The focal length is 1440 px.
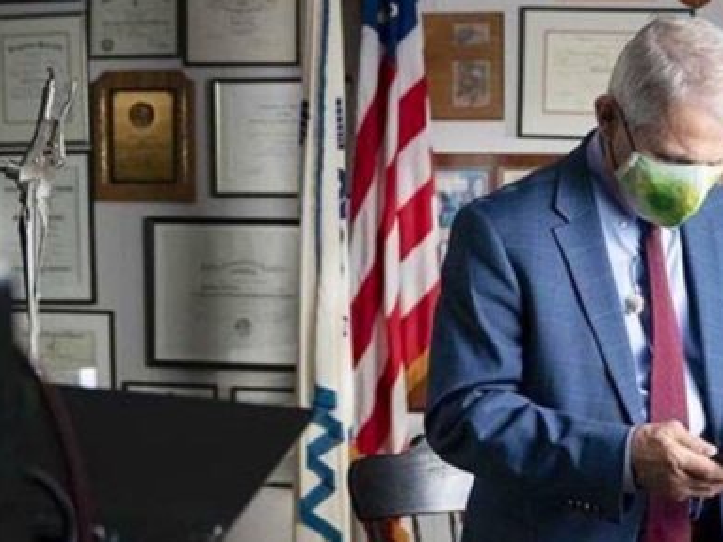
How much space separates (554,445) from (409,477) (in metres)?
0.46

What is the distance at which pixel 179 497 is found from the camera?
0.81 metres

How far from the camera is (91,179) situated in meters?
3.85

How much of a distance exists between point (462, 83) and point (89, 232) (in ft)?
3.53

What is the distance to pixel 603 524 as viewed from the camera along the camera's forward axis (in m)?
1.77

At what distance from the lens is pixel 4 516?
0.60 m

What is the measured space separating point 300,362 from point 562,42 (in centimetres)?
106

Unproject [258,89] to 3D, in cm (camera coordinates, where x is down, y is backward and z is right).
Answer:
(-48, -376, -27)

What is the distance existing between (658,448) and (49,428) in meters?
1.00

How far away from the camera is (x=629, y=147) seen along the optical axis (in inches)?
71.2

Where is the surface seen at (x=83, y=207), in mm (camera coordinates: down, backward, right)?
(-170, -3863, -754)

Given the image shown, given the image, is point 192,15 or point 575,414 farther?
point 192,15

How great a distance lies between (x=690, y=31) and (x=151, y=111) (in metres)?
2.26

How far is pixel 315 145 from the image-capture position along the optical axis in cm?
343

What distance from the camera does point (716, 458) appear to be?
66.4 inches

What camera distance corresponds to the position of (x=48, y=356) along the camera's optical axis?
12.8 feet

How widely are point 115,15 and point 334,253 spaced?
946 millimetres

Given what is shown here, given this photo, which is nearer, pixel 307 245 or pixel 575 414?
pixel 575 414

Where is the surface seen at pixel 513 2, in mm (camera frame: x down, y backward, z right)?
(-689, -3706, 387)

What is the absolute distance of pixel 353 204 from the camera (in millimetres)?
3490
